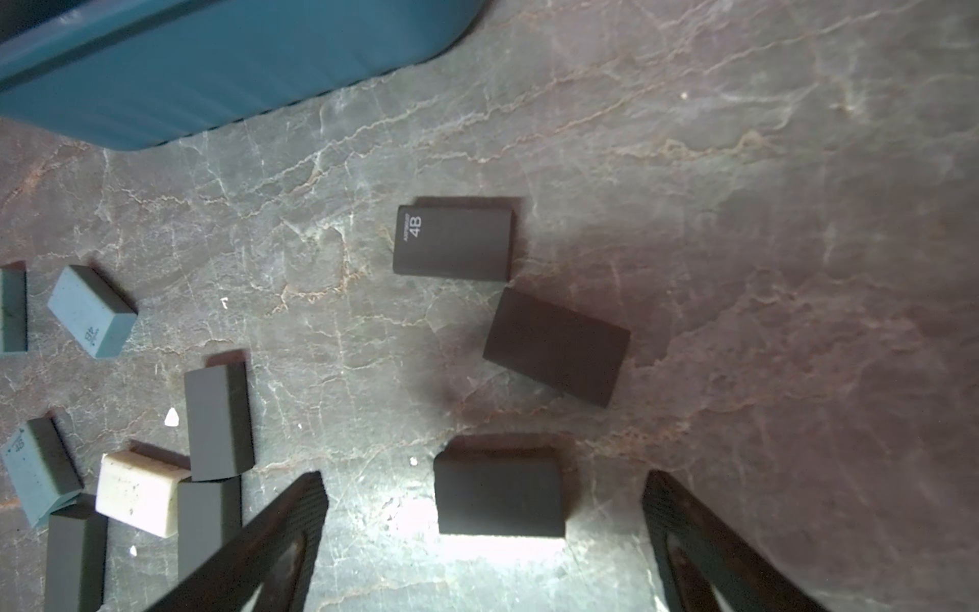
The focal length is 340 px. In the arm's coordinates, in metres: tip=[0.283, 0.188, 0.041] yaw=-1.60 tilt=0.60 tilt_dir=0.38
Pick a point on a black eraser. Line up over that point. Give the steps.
Black eraser: pixel (497, 492)
Where the gripper would land: (503, 465)
Offset right in the picture ~ -0.002 m
Offset up in the picture ~ -0.009 m
Picture right, in the arm's axes = (cos(yaw), sin(yaw)) = (cos(-1.60), sin(-1.60)) = (-0.029, -1.000)
Picture up, in the arm's axes = (-sin(yaw), cos(yaw)) = (1.000, -0.029)
Move = offset right * picture right + offset up * picture up = -0.002 * (-0.029, -1.000) + (-0.009) * (1.000, -0.029) = (-0.009, 0.002) m
Goal = tip + move = (0.283, 0.188) + (-0.009, 0.002) = (0.274, 0.190) m
Length of the move = sqrt((-0.009)**2 + 0.002**2) = 0.009 m
Already lined up (within 0.02 m)? 0.009 < 0.02, so yes
